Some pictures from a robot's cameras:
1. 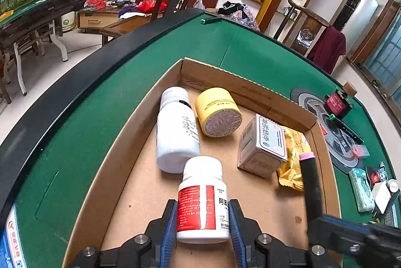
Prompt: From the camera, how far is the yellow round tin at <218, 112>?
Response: ~0.152 meters

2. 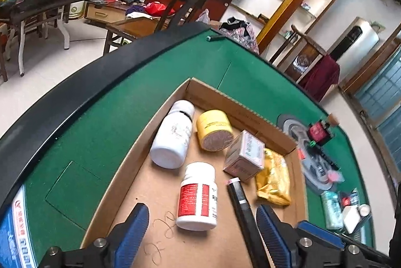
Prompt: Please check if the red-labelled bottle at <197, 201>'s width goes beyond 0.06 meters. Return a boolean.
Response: false

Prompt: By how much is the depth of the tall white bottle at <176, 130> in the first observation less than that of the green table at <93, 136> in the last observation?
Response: 0.037 meters

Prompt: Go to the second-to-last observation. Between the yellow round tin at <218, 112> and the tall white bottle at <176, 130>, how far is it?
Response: ~0.045 meters

